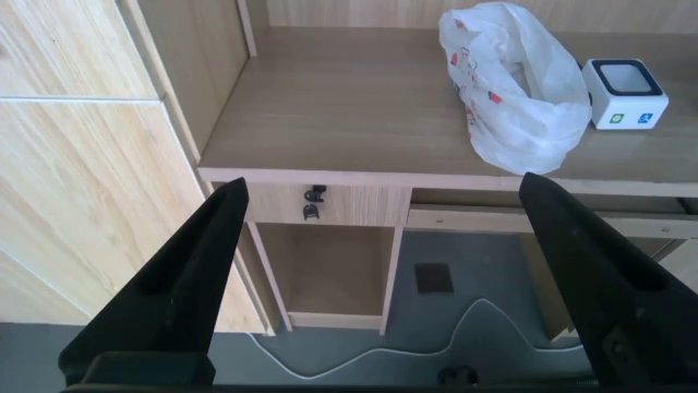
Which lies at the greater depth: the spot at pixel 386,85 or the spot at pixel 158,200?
The spot at pixel 386,85.
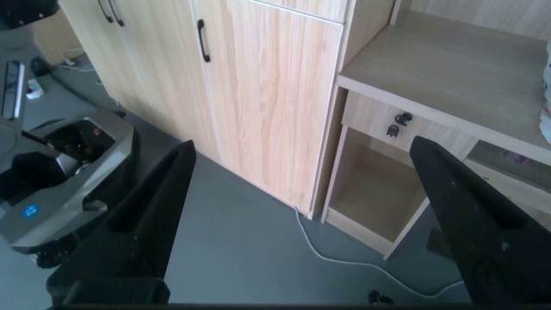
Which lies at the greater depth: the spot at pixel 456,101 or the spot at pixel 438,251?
The spot at pixel 438,251.
